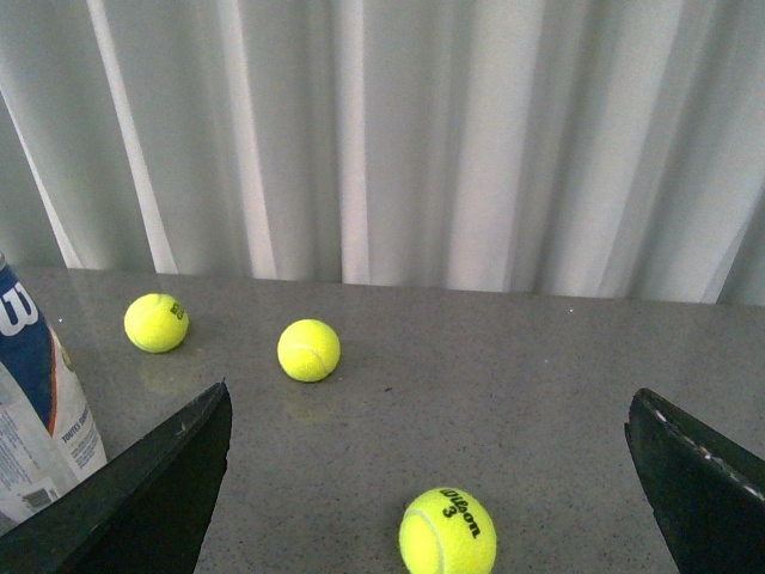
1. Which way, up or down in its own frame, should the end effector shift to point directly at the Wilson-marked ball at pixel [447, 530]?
down
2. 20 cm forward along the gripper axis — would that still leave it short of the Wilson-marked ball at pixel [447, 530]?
No.
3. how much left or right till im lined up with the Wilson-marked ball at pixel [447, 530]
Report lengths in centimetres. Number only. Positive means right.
+3.4
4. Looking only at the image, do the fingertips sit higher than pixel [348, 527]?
Yes.
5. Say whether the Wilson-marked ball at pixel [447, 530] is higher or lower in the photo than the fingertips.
Lower.
